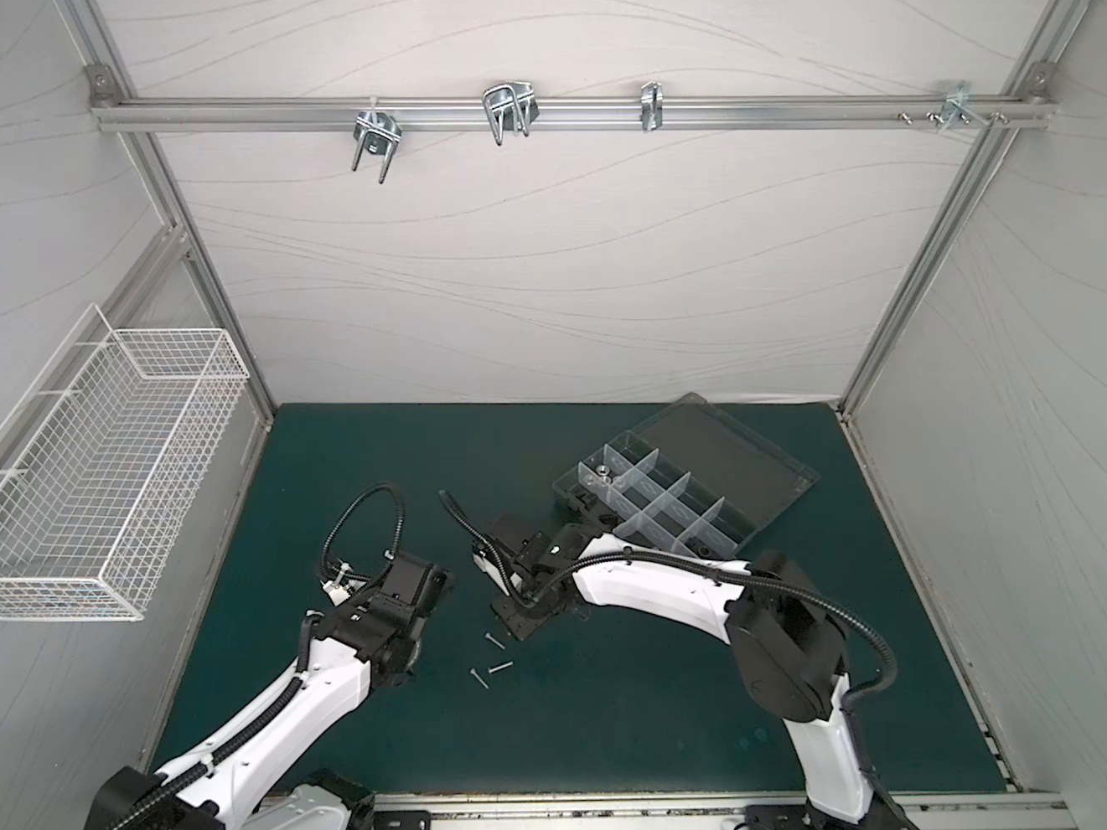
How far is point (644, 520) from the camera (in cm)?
102.1
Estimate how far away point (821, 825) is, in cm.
67.9
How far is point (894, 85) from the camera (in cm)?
83.1
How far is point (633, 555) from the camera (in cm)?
61.3
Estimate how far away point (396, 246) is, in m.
1.01
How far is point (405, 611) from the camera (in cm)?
65.3
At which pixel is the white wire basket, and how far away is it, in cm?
(80, 507), 69.7 cm
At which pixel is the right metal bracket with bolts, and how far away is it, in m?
(958, 106), 0.786 m
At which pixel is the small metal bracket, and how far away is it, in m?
(653, 116), 0.803 m
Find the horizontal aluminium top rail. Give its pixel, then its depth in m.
(483, 112), 0.691 m
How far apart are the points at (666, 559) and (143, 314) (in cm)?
77.0
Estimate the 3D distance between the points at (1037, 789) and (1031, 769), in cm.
3.2
